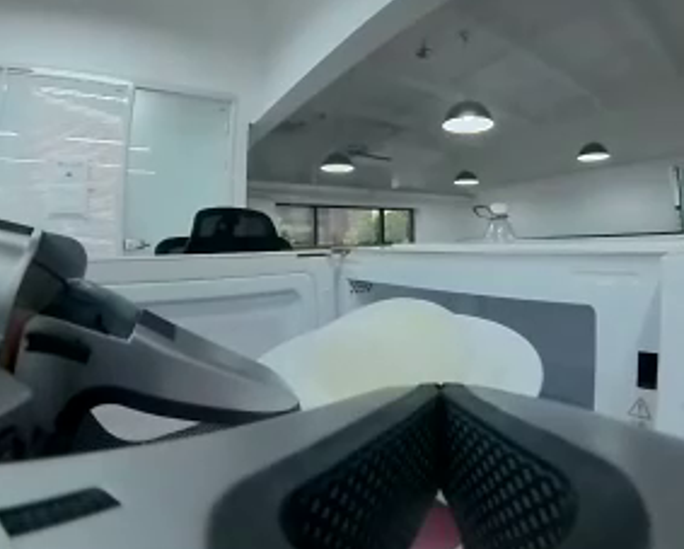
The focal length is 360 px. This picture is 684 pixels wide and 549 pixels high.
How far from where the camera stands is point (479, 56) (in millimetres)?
3288

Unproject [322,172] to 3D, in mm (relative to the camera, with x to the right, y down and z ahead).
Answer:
(-322, -1492, 5389)

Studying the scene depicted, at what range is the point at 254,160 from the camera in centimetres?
496.5

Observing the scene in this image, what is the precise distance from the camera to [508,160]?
4.999 meters

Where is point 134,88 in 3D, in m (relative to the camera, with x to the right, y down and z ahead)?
(-1.902, -1.522, 2.911)

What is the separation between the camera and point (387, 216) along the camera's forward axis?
560.7 cm

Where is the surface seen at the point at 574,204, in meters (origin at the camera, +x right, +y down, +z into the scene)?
(3.473, -1.002, 4.685)

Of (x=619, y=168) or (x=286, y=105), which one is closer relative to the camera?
(x=286, y=105)

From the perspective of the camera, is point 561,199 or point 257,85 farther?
point 561,199

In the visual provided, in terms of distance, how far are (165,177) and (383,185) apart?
10.681ft

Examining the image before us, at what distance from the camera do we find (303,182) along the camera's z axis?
5.372 meters

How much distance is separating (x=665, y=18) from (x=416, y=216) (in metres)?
4.273

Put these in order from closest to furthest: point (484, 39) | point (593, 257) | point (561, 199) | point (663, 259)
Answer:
point (663, 259) → point (593, 257) → point (484, 39) → point (561, 199)

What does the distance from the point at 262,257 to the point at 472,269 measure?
0.213m

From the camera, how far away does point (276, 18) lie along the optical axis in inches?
112.92

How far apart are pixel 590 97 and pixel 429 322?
17.056 feet

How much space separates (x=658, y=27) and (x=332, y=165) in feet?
14.545

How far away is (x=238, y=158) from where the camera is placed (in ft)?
10.989

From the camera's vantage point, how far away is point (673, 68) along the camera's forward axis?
8.514 feet

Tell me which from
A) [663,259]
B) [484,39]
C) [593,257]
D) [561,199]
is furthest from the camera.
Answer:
[561,199]

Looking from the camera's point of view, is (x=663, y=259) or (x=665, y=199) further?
(x=665, y=199)

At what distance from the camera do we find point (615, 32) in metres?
2.370

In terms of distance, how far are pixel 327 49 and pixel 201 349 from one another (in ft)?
7.683
